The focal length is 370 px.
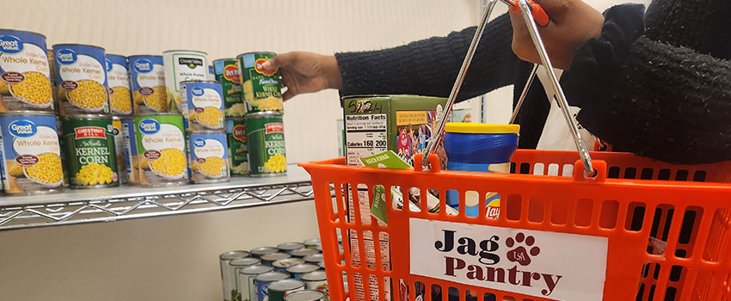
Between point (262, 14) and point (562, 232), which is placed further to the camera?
point (262, 14)

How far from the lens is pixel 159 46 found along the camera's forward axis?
100cm

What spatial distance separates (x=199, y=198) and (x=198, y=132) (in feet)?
0.48

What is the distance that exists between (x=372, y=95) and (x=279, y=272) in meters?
0.61

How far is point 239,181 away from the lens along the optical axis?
2.49 ft

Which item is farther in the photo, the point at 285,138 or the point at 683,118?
the point at 285,138

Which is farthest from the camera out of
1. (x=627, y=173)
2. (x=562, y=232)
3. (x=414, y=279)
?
(x=627, y=173)

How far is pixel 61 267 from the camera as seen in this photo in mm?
929

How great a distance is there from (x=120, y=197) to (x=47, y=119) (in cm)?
21

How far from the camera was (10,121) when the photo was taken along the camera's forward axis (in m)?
0.63

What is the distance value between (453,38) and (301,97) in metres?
0.54

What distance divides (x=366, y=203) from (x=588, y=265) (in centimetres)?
21

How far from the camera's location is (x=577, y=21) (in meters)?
0.33

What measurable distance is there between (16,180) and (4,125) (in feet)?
0.31

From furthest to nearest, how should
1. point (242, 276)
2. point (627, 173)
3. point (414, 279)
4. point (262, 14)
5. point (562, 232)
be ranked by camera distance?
1. point (262, 14)
2. point (242, 276)
3. point (627, 173)
4. point (414, 279)
5. point (562, 232)

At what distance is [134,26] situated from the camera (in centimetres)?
96

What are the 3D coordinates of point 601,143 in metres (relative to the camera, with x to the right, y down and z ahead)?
(0.35, -0.01, 0.55)

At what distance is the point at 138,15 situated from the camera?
965 mm

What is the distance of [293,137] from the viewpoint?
1.20 meters

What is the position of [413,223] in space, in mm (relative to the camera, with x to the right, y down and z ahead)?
(43, 66, 338)

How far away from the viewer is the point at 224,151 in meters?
0.78

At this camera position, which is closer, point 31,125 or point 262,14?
point 31,125

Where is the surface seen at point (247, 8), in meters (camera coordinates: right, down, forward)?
(-0.35, -0.42, 1.10)
